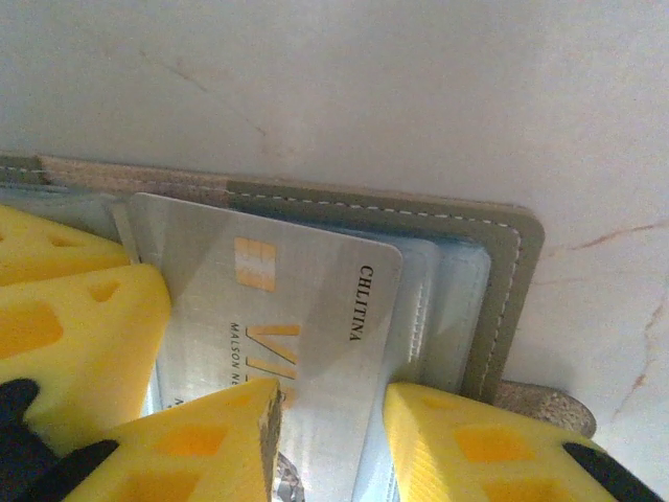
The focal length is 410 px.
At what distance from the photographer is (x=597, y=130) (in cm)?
6.3

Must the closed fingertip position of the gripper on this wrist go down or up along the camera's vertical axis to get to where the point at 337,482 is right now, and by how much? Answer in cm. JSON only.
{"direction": "down", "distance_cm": 3.1}

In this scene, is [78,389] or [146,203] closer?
[78,389]

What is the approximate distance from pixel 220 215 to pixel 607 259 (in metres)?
0.073

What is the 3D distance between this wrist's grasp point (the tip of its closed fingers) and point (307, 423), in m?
0.017

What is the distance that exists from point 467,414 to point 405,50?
6.3 cm

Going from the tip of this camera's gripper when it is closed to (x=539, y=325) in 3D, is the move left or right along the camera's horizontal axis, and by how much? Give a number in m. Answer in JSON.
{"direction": "right", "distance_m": 0.040}

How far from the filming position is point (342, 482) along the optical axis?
0.113 m

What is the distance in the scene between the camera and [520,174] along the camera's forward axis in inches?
2.71

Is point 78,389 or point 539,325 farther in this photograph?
point 539,325

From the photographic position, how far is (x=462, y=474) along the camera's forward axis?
5.7 cm

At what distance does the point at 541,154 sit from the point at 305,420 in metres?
0.081

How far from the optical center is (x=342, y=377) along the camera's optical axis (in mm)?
94

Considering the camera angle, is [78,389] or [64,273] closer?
[78,389]

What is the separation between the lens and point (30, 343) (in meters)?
0.064

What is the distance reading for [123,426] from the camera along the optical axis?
0.068 m

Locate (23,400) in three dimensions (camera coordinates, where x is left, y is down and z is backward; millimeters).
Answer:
(41, 20, -54)

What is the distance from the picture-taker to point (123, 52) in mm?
74

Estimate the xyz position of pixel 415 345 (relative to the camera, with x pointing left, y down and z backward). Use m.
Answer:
(-0.017, 0.020, -0.086)

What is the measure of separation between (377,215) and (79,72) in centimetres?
6.3

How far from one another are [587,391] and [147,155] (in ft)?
0.342

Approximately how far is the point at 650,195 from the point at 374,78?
0.160ft

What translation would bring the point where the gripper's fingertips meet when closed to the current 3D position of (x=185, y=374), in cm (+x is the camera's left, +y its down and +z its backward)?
(4.0, -0.1, -1.3)

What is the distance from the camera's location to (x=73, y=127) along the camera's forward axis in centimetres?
8.3

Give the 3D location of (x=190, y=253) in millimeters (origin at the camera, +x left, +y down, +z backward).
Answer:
(31, 1, -88)
